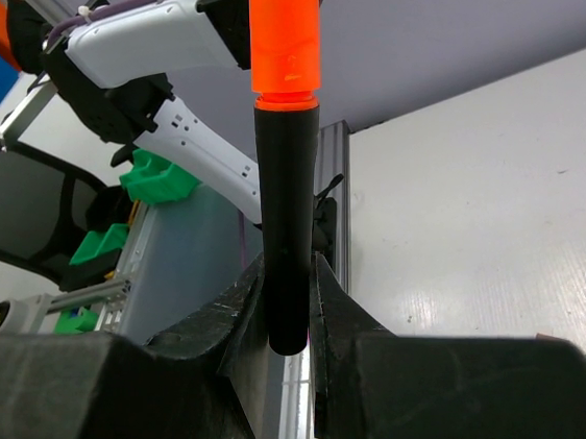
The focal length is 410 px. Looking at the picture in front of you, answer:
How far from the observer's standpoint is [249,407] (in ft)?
0.286

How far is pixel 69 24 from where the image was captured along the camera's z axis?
0.397 metres

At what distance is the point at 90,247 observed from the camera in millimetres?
1353

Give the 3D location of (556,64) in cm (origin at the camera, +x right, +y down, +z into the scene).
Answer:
(42.2, -24.9, 63.2)

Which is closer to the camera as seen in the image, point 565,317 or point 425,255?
point 565,317

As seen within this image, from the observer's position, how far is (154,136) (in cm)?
46.6

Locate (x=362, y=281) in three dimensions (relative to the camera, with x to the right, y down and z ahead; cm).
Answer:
(10.4, 9.2, 61.1)

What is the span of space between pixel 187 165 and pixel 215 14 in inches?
9.94

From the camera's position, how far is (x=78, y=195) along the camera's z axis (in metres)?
1.516

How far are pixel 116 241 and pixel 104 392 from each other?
1.398 m

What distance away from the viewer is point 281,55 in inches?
3.56

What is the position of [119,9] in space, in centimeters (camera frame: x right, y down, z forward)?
(-15.4, -18.6, 36.0)

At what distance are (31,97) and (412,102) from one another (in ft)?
2.504

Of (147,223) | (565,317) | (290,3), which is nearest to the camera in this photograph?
(290,3)

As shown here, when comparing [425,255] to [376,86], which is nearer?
[425,255]

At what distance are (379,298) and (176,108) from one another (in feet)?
1.204

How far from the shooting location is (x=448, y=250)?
562 mm

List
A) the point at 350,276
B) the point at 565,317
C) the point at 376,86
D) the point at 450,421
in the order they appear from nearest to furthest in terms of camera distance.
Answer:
the point at 450,421 < the point at 565,317 < the point at 350,276 < the point at 376,86

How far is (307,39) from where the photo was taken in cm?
9.0

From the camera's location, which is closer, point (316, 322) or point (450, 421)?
point (450, 421)

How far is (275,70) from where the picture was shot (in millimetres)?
92

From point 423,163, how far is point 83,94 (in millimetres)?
498

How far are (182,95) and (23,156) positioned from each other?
0.925 meters
